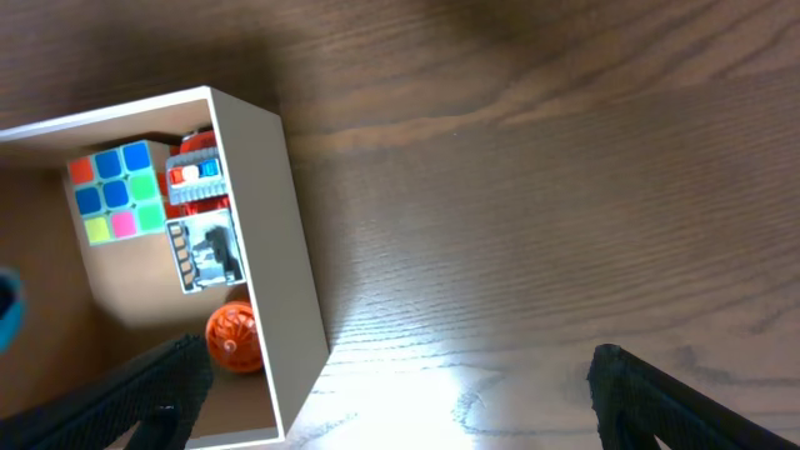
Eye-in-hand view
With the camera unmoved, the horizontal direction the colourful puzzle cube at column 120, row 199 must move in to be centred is right.
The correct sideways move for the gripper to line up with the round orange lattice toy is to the left.
